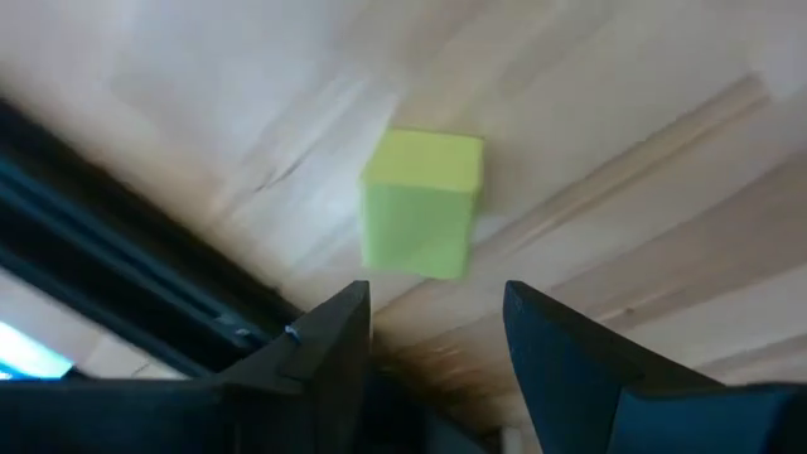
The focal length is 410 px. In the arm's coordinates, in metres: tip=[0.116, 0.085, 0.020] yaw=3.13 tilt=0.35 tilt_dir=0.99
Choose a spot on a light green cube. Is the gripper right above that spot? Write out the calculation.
Light green cube: at (423, 203)
Spot straight below the gripper: (451, 258)
Error right in the image ≈ -0.009 m
Error up in the image ≈ 0.019 m
Image right, in the arm's axes = (cos(yaw), sin(yaw)) = (cos(3.13), sin(3.13)) = (-1.000, 0.012)
Image up, in the arm's axes = (-sin(yaw), cos(yaw)) = (-0.012, -1.000)
Move = error right × image right + error up × image up = -0.009 × (-1.000, 0.012) + 0.019 × (-0.012, -1.000) = (0.009, -0.019) m
Target = tip + move = (0.116, 0.085) + (0.009, -0.019) = (0.125, 0.066) m
Distance to move = √(0.009² + (-0.019)²) = 0.021 m
Lined up (within 0.02 m)? 0.021 ≥ 0.02, so no
